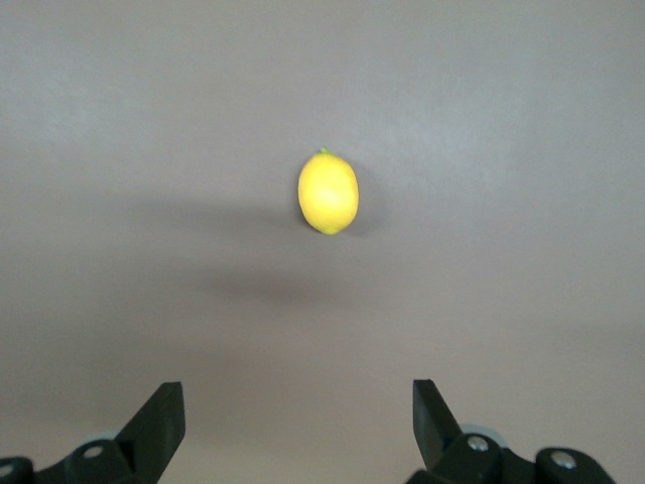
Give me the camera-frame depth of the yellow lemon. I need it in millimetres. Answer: 384
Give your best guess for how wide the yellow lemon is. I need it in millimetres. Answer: 60
